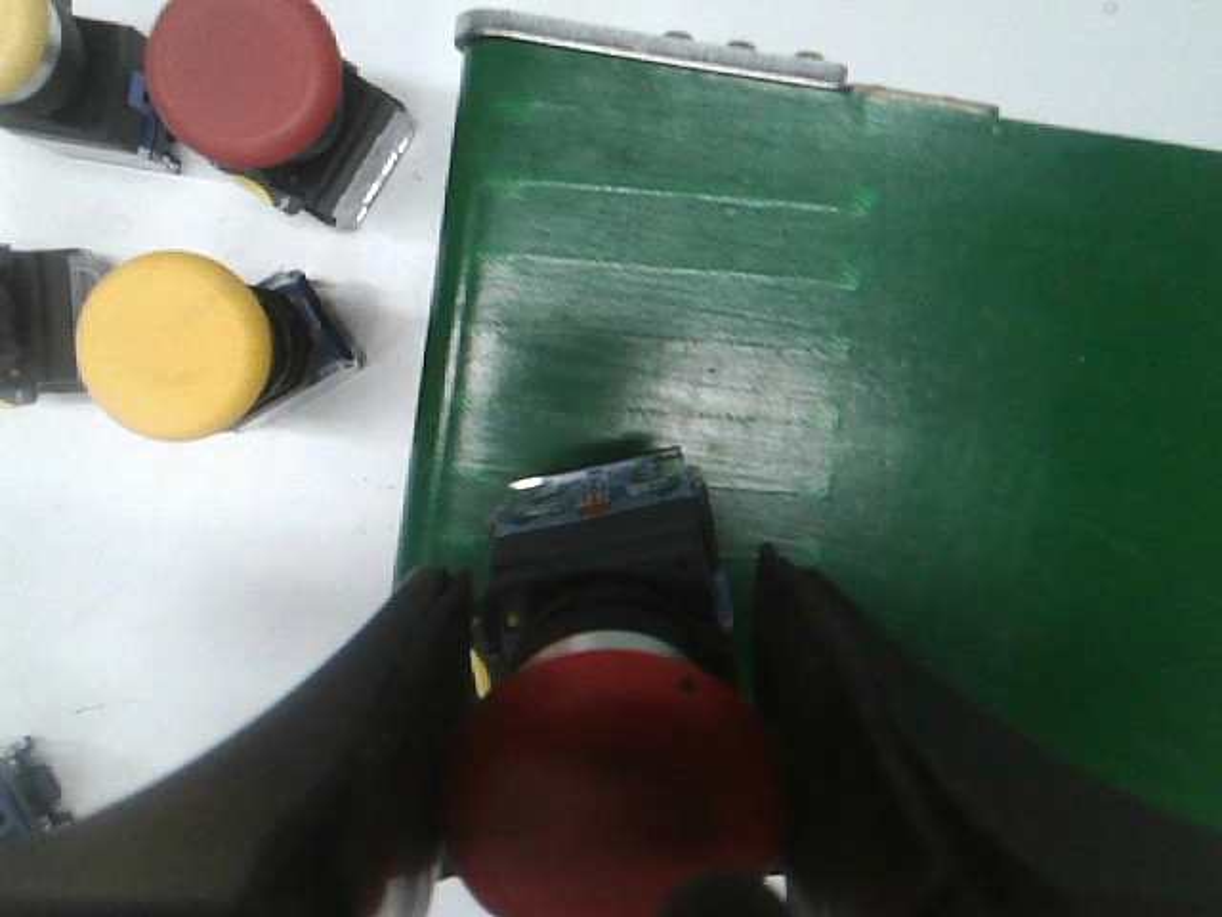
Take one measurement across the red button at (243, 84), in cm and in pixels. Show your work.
True size ≈ 3.7 cm
Opposite edges: (149, 84), (340, 84)
Apparent size = 340 - 149 = 191 px
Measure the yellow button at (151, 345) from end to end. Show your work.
True size ≈ 3.8 cm
Opposite edges: (77, 345), (272, 345)
Apparent size = 272 - 77 = 195 px
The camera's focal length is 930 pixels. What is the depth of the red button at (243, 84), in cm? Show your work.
Distance from the camera = focal length · true size / apparent size = 930 · 3.7 / 191 = 18.0 cm
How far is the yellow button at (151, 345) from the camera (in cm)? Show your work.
Distance from the camera = focal length · true size / apparent size = 930 · 3.8 / 195 = 18.1 cm
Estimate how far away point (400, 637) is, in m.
0.101
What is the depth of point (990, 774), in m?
0.074
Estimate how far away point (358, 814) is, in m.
0.078
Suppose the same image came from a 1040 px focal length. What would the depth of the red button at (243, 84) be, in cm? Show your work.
Distance from the camera = focal length · true size / apparent size = 1040 · 3.7 / 191 = 20.1 cm
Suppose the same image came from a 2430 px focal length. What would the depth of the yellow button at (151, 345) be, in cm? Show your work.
Distance from the camera = focal length · true size / apparent size = 2430 · 3.8 / 195 = 47.4 cm
